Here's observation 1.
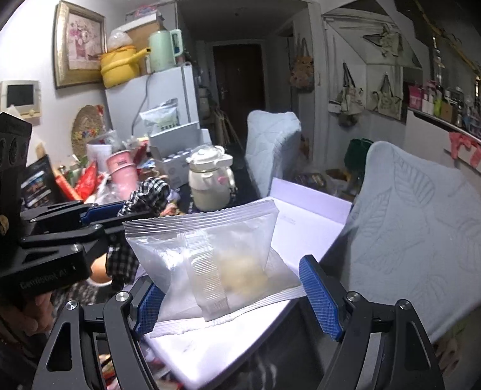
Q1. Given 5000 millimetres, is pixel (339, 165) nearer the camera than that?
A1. yes

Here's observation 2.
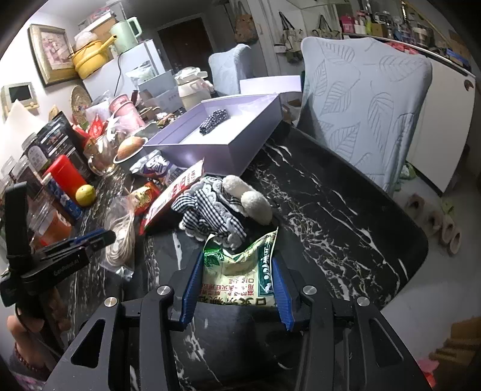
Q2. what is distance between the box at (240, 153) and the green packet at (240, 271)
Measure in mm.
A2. 189

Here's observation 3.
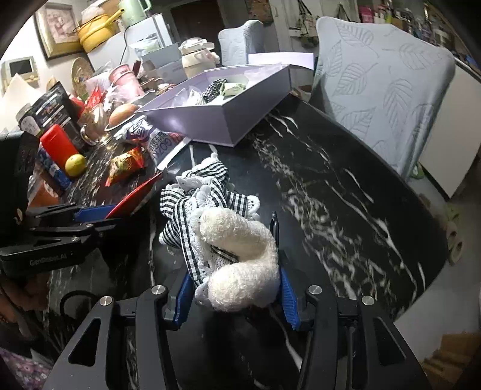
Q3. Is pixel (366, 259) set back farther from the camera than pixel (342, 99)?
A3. no

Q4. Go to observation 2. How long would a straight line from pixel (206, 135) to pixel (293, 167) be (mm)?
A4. 234

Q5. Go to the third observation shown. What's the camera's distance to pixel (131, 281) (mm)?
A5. 141

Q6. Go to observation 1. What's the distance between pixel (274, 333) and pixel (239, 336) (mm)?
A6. 51

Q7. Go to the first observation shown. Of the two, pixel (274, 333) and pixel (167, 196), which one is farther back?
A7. pixel (274, 333)

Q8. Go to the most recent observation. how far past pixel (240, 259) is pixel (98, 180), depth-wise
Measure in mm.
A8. 185

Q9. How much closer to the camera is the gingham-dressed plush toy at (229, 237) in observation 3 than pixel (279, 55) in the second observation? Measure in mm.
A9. 1407

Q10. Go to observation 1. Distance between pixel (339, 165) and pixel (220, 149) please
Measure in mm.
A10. 1902

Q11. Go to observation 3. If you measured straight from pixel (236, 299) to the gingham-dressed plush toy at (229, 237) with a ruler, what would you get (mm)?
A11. 29

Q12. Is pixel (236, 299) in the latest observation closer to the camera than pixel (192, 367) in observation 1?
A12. yes

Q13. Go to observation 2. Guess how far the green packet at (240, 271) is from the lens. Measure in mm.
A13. 111

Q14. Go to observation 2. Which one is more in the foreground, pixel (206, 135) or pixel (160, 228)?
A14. pixel (160, 228)

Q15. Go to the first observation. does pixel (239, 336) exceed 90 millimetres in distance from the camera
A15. yes

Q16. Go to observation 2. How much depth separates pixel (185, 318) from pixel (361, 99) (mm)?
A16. 287

